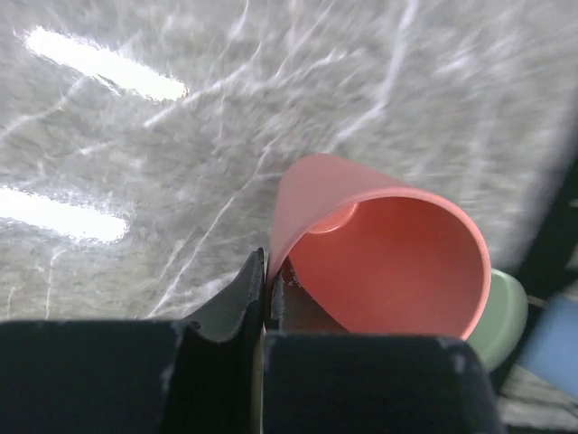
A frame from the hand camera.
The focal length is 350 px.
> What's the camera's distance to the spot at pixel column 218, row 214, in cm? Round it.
Approximately 27cm
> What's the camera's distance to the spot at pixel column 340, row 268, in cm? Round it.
Approximately 21cm
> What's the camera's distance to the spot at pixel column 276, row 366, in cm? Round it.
Approximately 3cm
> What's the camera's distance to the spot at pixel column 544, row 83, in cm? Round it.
Approximately 33cm
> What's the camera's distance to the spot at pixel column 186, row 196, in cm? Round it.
Approximately 26cm
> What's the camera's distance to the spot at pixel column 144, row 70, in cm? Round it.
Approximately 23cm
